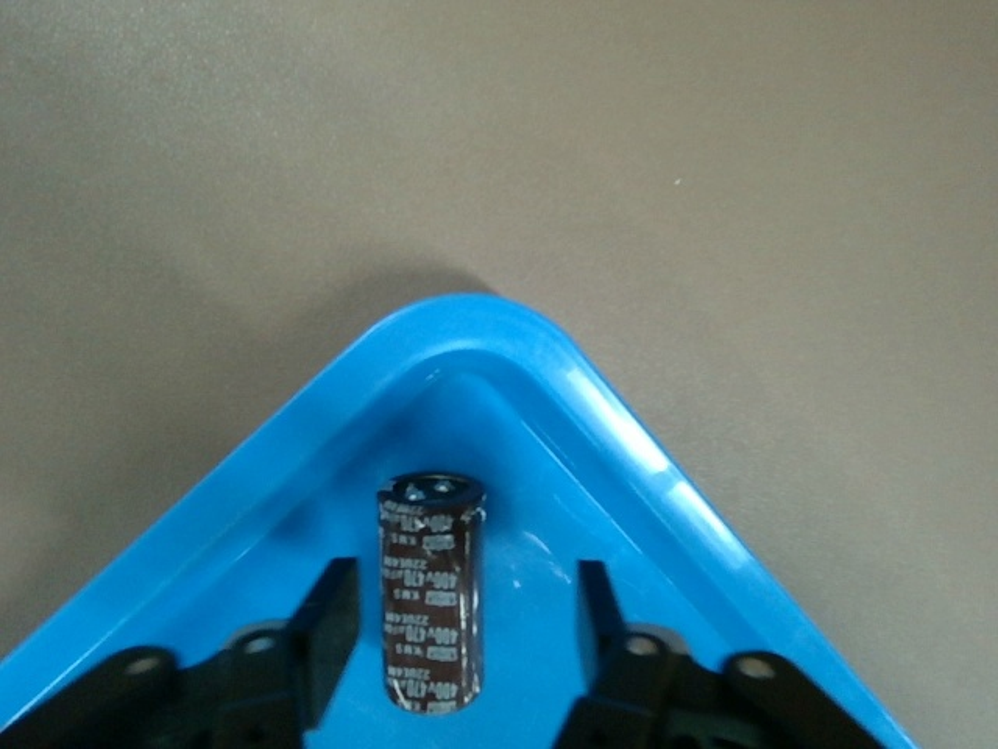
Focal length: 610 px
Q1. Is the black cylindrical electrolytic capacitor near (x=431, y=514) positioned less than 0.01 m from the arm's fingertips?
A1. no

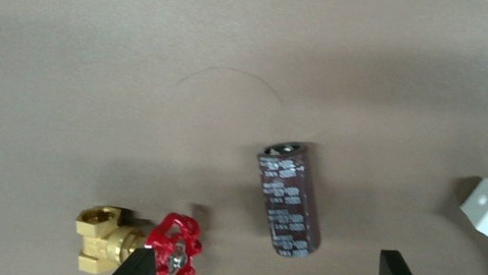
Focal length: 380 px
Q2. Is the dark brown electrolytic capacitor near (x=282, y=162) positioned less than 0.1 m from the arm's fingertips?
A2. yes

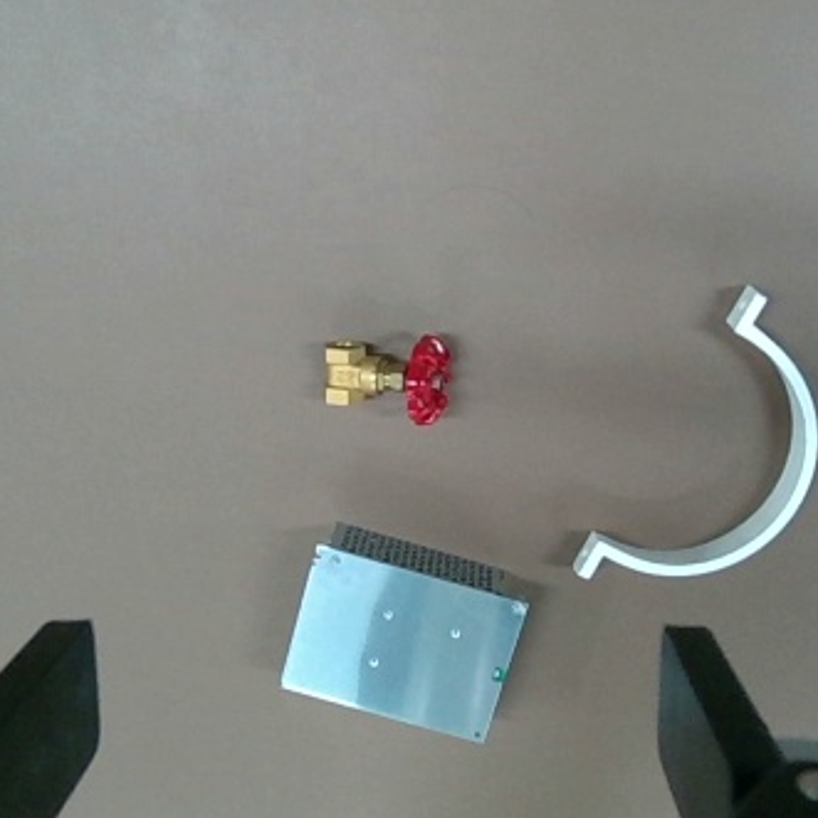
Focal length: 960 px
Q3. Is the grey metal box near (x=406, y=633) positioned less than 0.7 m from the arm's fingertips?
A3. yes

